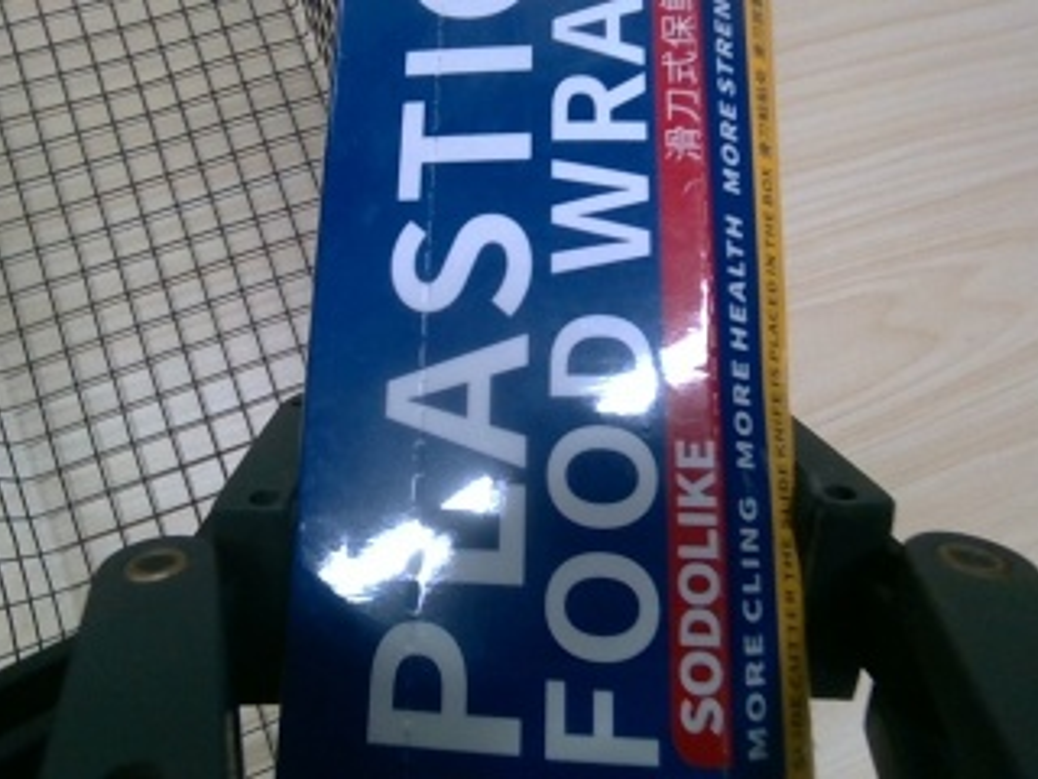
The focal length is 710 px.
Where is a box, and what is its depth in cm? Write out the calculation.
Location: (546, 404)
Edge pixels: (306, 389), (783, 389)
Size in pixels = 783 - 306 = 477 px
Physical size ≈ 5.0 cm
Depth = focal length * physical size / size in pixels = 710 * 5.0 / 477 = 7.4 cm
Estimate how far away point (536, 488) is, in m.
0.071
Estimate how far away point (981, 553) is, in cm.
7.1
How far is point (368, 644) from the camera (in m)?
0.070
